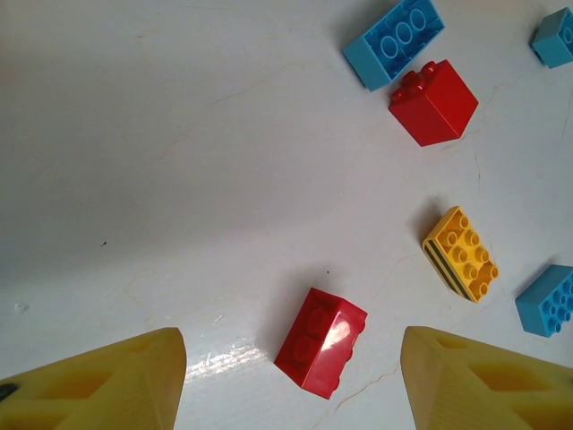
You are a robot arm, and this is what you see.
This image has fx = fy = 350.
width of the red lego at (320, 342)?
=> The span of the red lego at (320, 342) from edge to edge is 3.6 cm.
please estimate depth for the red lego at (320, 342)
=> From where the picture was taken, the red lego at (320, 342) is about 17.5 cm away.
